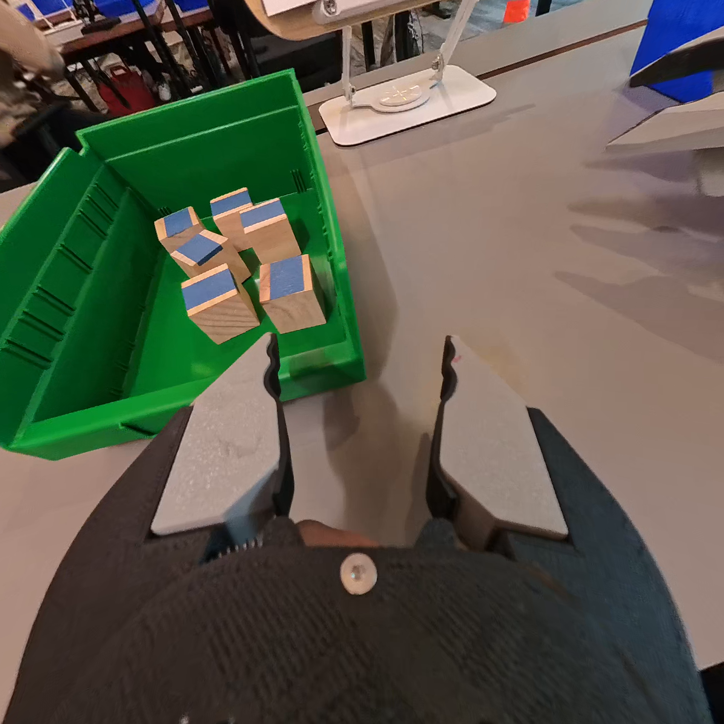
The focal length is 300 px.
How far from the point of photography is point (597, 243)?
0.800 ft

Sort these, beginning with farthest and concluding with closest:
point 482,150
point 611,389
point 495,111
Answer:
point 495,111, point 482,150, point 611,389

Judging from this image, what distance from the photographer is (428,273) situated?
0.258m

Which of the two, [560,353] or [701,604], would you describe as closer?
[701,604]

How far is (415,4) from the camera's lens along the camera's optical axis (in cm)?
29.9

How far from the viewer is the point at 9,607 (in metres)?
0.175

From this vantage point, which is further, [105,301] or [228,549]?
[105,301]

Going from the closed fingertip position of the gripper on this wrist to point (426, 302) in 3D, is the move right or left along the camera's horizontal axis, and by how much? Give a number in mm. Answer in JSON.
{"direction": "right", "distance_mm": 52}

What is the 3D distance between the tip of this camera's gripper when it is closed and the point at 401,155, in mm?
321

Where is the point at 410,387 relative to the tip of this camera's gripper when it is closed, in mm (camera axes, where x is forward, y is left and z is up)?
(53, -33, -31)

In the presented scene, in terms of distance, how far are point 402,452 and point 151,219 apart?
1.222ft

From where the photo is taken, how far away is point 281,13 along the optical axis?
0.905 ft

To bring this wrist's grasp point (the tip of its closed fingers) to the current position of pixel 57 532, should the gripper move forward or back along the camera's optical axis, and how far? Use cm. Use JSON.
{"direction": "forward", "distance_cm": 4.1}

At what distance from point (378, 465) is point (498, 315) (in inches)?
5.47

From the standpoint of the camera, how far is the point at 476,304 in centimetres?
23.3

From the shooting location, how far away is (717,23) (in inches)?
10.98

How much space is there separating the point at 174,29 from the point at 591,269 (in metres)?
2.300

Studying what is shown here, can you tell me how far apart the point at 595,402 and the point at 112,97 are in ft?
13.994

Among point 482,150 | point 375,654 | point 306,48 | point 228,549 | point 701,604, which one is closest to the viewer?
point 375,654

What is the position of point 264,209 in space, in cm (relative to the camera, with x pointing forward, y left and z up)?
(27.3, 8.8, 13.7)

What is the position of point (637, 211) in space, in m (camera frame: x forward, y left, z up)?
(0.255, -0.231, 0.127)

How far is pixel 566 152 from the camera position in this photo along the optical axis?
0.314m

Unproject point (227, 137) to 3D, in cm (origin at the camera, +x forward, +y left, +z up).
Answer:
(30.4, 13.4, 22.5)

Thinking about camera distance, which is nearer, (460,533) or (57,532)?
(460,533)

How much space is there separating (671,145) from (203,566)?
0.277 metres

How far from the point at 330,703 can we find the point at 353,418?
0.534ft

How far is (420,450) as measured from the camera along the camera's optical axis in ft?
0.599
